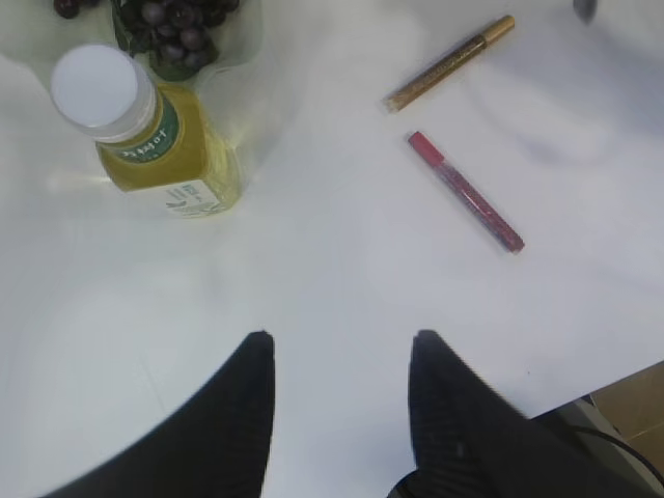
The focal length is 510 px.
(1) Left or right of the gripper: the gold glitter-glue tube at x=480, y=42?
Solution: right
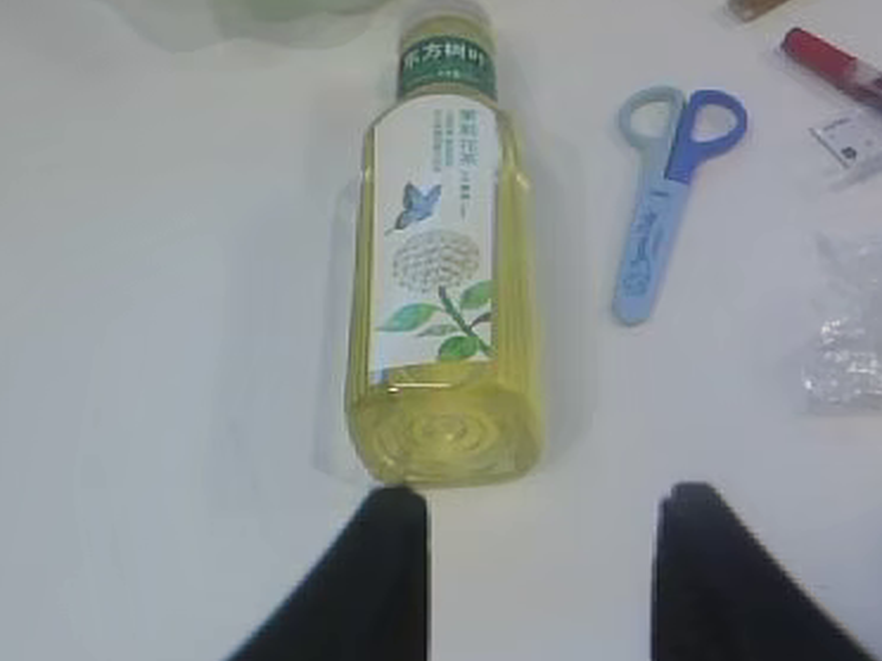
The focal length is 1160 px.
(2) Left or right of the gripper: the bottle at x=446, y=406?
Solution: left
